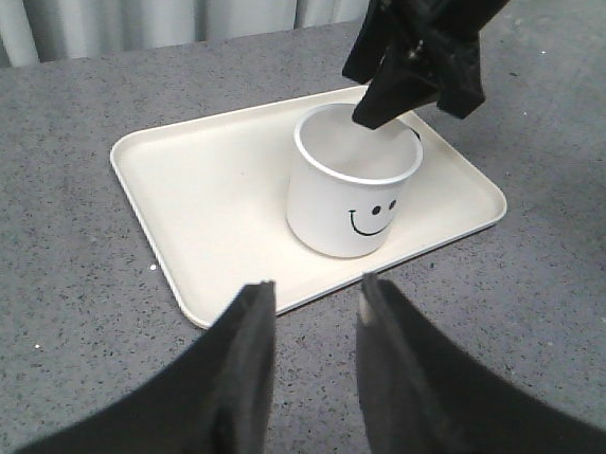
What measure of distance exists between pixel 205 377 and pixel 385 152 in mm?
345

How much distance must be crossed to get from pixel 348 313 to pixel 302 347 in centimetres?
4.4

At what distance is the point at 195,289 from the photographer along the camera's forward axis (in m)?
0.368

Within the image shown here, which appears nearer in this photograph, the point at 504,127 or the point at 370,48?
the point at 370,48

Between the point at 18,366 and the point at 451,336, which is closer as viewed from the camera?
the point at 18,366

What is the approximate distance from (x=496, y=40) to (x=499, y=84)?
0.412 feet

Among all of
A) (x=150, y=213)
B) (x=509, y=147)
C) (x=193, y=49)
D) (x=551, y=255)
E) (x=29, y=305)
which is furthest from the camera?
(x=193, y=49)

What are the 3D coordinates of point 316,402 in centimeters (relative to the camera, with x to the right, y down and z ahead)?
(0.8, 10.7, 32.7)

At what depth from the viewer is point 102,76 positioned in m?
0.530

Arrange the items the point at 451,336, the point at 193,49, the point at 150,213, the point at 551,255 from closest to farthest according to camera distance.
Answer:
the point at 451,336
the point at 150,213
the point at 551,255
the point at 193,49

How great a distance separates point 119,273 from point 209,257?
6.2 cm

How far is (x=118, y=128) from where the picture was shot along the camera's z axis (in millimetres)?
478

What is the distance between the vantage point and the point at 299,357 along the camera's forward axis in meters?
0.345

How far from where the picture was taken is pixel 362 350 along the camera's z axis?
0.376 feet

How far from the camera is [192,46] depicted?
0.598 m

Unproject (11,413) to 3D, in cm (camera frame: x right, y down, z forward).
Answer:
(-16.1, 10.2, 30.0)

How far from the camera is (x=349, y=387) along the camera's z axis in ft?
1.103

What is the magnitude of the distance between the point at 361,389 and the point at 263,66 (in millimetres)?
525

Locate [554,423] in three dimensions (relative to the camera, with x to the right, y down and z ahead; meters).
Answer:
(0.031, 0.024, 0.065)

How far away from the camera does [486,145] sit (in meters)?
0.541

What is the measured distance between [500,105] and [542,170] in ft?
0.382

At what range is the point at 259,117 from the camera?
0.512 m

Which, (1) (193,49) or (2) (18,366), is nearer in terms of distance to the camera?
(2) (18,366)
